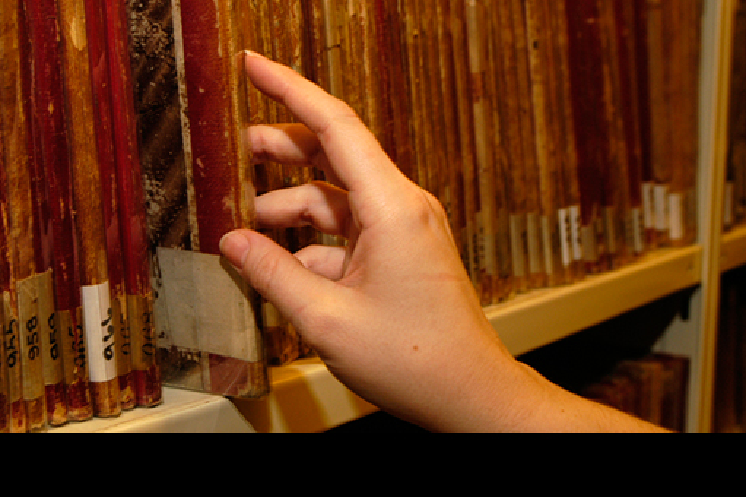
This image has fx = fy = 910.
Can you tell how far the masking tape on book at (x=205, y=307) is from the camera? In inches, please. 19.1 in
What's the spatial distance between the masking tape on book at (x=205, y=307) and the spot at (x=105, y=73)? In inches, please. 5.3 in
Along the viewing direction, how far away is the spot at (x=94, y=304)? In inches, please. 18.4 in
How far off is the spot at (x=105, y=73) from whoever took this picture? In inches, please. 18.8 in
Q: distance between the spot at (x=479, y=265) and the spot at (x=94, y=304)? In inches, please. 12.4 in
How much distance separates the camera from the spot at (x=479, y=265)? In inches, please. 26.2 in
